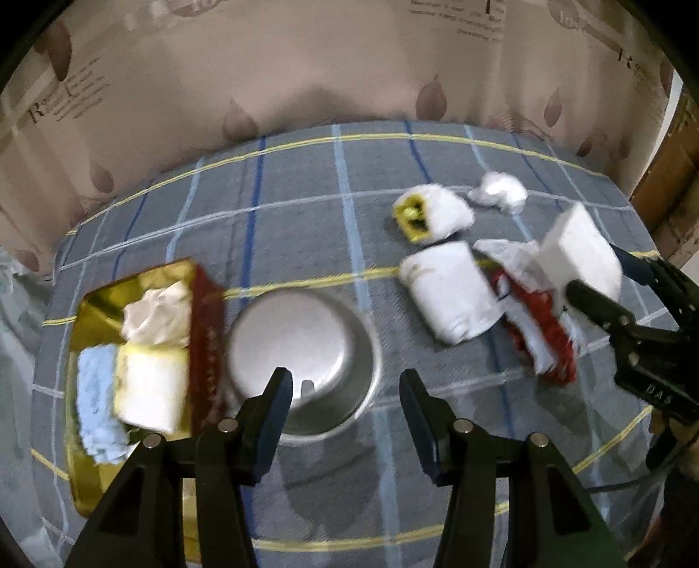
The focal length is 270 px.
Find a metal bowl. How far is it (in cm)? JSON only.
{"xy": [302, 330], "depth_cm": 17.0}
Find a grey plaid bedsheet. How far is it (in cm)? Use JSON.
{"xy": [297, 206], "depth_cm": 27.7}
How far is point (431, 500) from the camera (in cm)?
14.5
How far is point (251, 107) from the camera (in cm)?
27.4
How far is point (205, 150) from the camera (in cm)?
32.0
